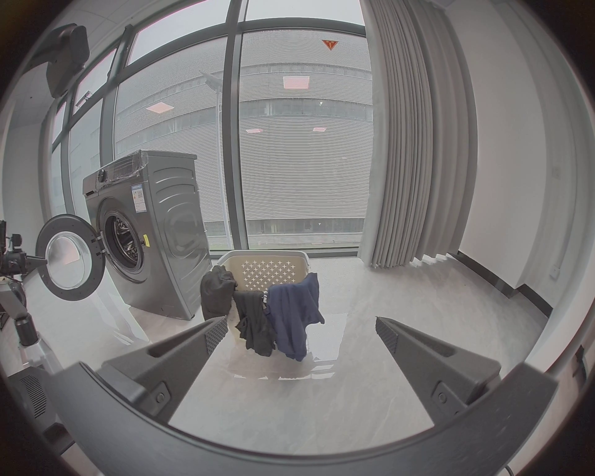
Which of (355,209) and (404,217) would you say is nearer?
(404,217)

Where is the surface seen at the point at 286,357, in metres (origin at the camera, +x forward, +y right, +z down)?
(0.574, -0.048, 0.496)

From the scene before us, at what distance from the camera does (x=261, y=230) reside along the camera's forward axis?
1363mm

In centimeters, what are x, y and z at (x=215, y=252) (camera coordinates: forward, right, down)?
(137.8, -75.1, 13.0)

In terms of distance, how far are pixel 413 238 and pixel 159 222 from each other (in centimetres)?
157.7

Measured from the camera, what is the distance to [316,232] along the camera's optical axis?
138.5cm

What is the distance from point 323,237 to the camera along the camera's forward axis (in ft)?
4.607

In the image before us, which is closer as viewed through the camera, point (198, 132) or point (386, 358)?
point (386, 358)

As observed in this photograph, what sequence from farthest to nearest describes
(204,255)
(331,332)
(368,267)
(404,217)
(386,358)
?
(368,267)
(404,217)
(204,255)
(331,332)
(386,358)

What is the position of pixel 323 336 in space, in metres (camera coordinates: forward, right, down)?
(0.672, 0.117, 0.454)

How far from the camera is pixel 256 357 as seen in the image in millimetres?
566

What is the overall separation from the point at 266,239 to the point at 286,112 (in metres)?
1.037

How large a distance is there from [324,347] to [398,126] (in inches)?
52.16

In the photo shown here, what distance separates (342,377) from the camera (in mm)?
480

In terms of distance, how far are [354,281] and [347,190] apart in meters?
0.711

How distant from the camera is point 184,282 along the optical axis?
2.272 feet

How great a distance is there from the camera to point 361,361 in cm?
53.4

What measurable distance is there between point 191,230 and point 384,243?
124.9 centimetres

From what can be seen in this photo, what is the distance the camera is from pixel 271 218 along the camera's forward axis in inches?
52.17

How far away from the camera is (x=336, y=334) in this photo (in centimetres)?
67.4

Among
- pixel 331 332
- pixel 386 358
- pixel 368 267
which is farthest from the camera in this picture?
pixel 368 267

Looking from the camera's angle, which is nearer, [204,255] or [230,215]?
[204,255]

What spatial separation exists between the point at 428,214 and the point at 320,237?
916 millimetres
